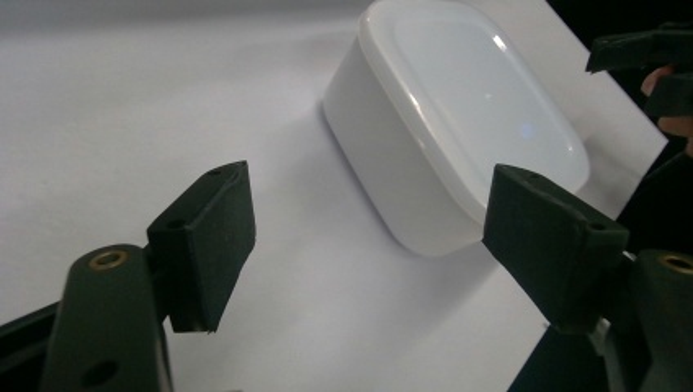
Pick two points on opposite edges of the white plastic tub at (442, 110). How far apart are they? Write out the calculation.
Actual size ~ 11.5 cm
Edge pixels: (354, 166), (525, 67)
Apparent size = sqrt((525 - 354)**2 + (166 - 67)**2) = 198 px
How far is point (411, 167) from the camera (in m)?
0.161
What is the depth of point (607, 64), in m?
0.266
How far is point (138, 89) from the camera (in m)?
0.160
